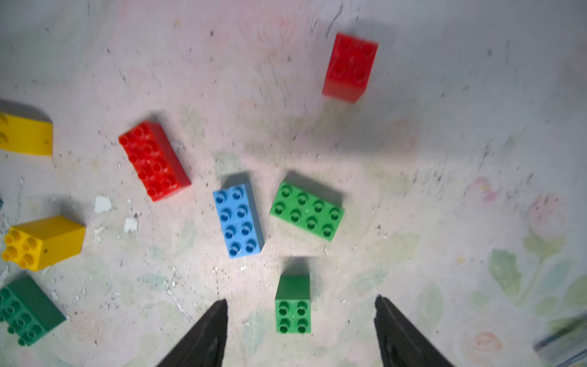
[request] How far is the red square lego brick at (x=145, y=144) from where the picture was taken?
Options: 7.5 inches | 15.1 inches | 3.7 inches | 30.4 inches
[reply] 7.5 inches
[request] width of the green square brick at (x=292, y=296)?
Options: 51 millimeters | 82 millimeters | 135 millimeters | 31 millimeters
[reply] 31 millimeters
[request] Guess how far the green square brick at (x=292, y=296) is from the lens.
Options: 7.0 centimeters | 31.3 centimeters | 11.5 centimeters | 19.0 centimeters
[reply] 19.0 centimeters
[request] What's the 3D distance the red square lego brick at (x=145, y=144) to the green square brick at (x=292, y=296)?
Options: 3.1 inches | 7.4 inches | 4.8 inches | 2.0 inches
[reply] 7.4 inches
